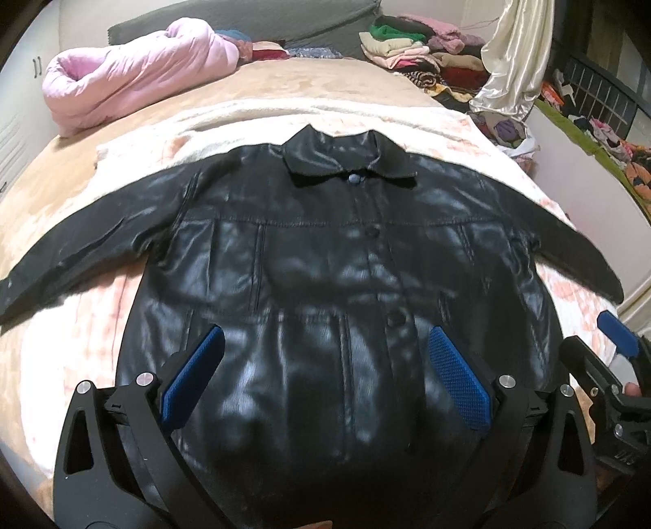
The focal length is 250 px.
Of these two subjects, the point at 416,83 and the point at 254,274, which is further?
the point at 416,83

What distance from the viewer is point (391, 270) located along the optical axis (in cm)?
23.9

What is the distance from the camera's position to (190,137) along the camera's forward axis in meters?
0.391

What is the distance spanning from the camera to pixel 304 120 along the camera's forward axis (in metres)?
0.466

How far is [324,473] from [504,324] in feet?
0.722

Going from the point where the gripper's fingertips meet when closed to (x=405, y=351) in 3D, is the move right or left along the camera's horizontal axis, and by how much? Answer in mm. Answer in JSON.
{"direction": "right", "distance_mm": 64}

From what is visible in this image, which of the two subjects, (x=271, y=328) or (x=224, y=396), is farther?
(x=271, y=328)

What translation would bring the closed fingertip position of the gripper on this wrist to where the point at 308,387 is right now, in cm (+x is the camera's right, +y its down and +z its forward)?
(-1.1, 5.6, 3.0)

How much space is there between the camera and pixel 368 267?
24.0 cm

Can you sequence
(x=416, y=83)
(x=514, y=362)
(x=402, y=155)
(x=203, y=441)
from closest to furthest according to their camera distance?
(x=203, y=441) < (x=514, y=362) < (x=402, y=155) < (x=416, y=83)

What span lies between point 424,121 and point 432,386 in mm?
618

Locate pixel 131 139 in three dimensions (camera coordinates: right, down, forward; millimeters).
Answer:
(-448, -276, 400)

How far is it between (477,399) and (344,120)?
547mm

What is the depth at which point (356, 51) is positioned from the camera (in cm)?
140.8

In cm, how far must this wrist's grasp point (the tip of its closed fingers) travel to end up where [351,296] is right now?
8.8

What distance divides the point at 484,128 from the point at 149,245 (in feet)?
5.580

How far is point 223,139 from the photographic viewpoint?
1.268 feet

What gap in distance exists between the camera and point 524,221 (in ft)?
0.951

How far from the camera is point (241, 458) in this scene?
12.4cm

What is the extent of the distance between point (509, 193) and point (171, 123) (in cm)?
70.2

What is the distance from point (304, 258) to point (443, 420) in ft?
0.638

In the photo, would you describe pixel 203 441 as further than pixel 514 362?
No

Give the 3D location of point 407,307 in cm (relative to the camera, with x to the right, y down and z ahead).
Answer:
(7.3, 4.2, 20.9)

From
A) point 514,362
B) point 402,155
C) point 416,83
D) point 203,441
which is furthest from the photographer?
point 416,83

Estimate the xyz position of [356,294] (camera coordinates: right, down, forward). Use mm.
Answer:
(27, 30, 217)

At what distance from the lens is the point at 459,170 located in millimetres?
362

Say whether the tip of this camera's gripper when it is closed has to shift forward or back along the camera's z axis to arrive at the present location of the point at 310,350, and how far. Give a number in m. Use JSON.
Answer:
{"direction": "forward", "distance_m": 0.046}
